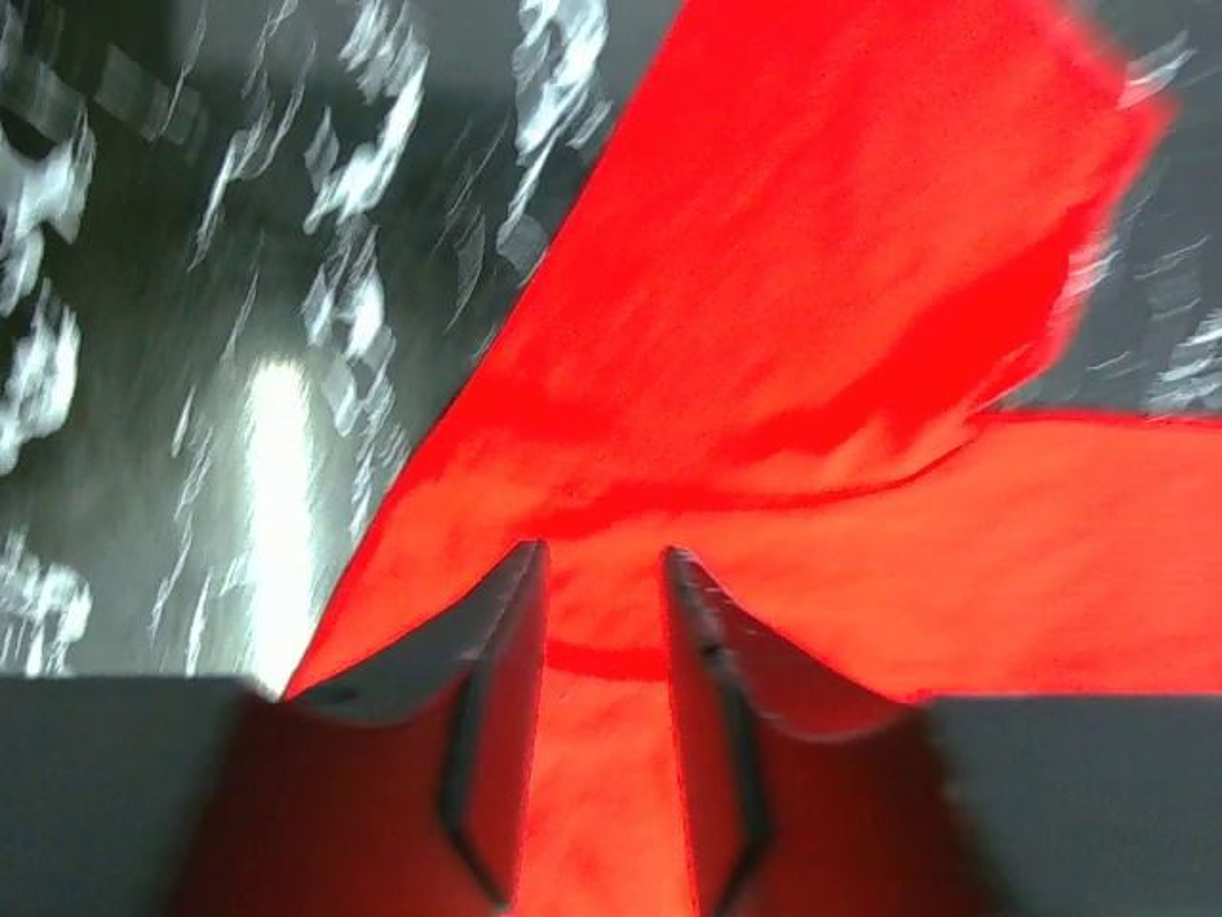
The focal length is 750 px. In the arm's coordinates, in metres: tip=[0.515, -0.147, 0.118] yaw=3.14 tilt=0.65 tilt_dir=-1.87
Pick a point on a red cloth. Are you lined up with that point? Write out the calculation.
Red cloth: at (804, 268)
Going straight down, the gripper lands at: (540, 448)
Offset right in the image: about 0.087 m
Offset up in the image: about 0.058 m
Image right, in the arm's axes = (cos(yaw), sin(yaw)) = (cos(3.14), sin(3.14)) = (-1.000, 0.002)
Image up, in the arm's axes = (-sin(yaw), cos(yaw)) = (-0.002, -1.000)
Move = offset right * image right + offset up * image up = 0.087 * (-1.000, 0.002) + 0.058 * (-0.002, -1.000) = (-0.087, -0.058) m
Target = tip + move = (0.515, -0.147) + (-0.087, -0.058) = (0.428, -0.205) m
Distance to move = sqrt((-0.087)^2 + (-0.058)^2) = 0.105 m
Lined up (within 0.02 m)? 0.105 >= 0.02, so no
